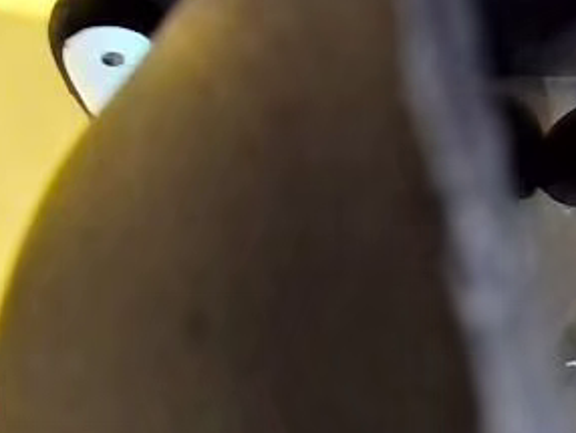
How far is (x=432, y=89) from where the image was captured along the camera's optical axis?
0.207 ft

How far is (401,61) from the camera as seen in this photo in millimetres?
63

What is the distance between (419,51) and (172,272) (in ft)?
0.114

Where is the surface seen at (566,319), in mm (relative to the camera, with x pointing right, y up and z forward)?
(48, -18, 98)

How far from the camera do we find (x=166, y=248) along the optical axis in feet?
0.222

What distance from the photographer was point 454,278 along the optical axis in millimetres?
56

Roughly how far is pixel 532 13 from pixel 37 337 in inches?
2.95

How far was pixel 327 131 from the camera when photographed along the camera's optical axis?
6.1 centimetres

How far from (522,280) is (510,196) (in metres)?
0.014

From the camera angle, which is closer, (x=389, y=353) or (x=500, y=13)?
(x=389, y=353)

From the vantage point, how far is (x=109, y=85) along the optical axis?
11.7cm

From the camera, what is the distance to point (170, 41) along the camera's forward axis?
84mm

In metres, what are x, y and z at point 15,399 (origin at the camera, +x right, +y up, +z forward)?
(-0.033, -0.023, 0.084)

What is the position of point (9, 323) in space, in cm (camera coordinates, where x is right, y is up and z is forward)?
(-3.6, -1.4, 9.0)

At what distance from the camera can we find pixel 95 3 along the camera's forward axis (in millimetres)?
109

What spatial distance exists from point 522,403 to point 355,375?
16 mm

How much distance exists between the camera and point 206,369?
6.2 centimetres

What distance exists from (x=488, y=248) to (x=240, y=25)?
3.7 centimetres

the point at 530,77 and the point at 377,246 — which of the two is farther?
the point at 530,77

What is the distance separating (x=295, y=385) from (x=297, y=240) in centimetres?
1.3
